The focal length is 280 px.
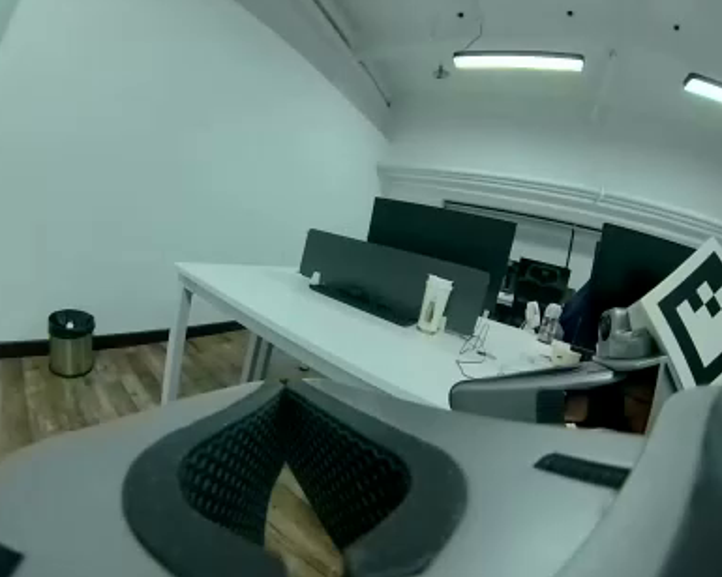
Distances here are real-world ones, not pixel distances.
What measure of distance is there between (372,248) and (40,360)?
1.81m

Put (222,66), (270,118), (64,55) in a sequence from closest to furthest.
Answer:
(64,55) < (222,66) < (270,118)

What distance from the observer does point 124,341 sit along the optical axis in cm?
136.4

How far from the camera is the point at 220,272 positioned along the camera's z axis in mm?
1026

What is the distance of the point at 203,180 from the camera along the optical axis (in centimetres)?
153.8

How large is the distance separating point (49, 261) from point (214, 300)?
3.411 feet

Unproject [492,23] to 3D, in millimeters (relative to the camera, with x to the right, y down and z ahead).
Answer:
(1498, -2485, 2111)

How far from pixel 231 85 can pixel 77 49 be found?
39.93 inches

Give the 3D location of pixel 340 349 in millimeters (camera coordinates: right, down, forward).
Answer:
(-46, 145, 678)

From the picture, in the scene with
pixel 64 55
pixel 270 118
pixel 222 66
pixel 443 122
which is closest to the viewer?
pixel 64 55

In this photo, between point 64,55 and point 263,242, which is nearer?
point 64,55

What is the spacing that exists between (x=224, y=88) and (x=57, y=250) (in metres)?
1.45

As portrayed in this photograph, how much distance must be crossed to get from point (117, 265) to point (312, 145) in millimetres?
1978

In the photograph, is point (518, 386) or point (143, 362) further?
point (143, 362)

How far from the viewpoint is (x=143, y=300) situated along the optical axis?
4.666 ft

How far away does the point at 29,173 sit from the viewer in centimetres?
63.8

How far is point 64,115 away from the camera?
687 mm

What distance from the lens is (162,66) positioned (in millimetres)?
1017

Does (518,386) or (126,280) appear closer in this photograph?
(518,386)

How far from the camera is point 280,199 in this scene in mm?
2248

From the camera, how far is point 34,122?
57.6cm

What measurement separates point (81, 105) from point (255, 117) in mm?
1222

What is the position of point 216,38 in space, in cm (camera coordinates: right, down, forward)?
(-82.9, -162.1, 123.0)
